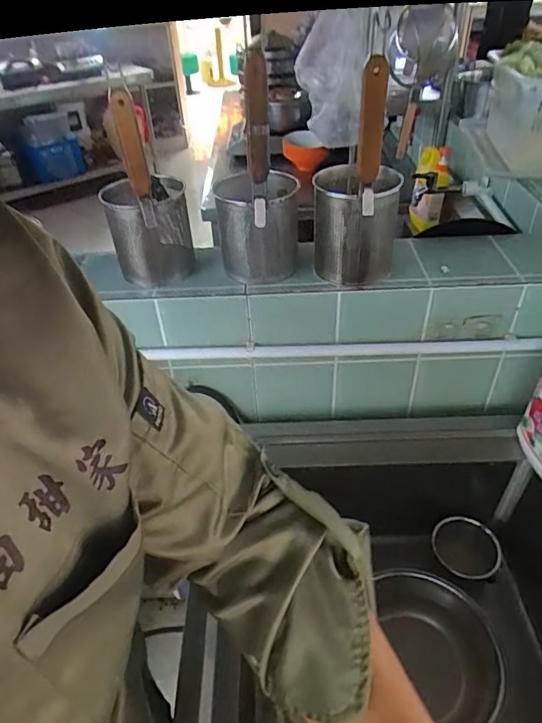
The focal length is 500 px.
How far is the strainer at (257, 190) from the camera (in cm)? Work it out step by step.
Endpoints: (257, 45), (255, 284)
Physical size ~ 36.6 cm
Size in pixels = sqrt((257 - 255)**2 + (284 - 45)**2) = 239 px
Distance from the camera = focal length * physical size / size in pixels = 500 * 36.6 / 239 = 76.6 cm
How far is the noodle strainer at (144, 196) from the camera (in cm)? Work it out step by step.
Endpoints: (109, 90), (168, 285)
Physical size ~ 32.3 cm
Size in pixels = sqrt((168 - 109)**2 + (285 - 90)**2) = 204 px
Distance from the camera = focal length * physical size / size in pixels = 500 * 32.3 / 204 = 79.2 cm
